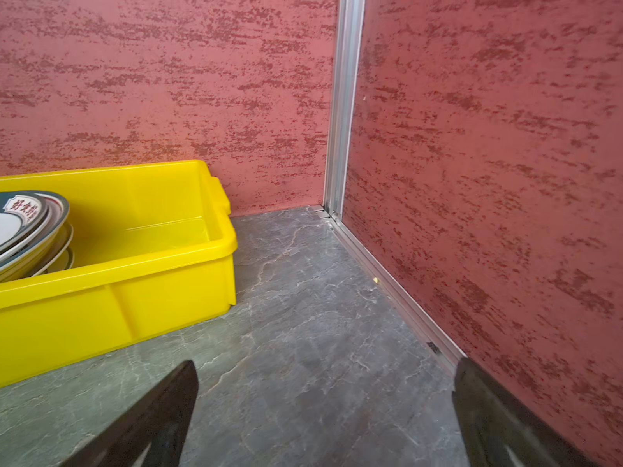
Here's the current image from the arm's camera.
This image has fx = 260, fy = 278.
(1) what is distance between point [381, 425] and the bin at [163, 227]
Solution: The distance is about 39.4 centimeters.
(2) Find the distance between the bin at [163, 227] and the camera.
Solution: Approximately 42.7 centimeters.
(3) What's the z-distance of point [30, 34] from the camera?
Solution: It's 30.9 centimeters away.
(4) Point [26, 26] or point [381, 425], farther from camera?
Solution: Probably point [26, 26].
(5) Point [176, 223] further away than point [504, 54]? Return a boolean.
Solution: True
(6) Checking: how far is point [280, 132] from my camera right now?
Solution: 48.6 centimeters or so.
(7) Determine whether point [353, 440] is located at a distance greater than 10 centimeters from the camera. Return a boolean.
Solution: True
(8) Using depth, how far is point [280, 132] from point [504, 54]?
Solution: Estimated: 34.4 centimeters.
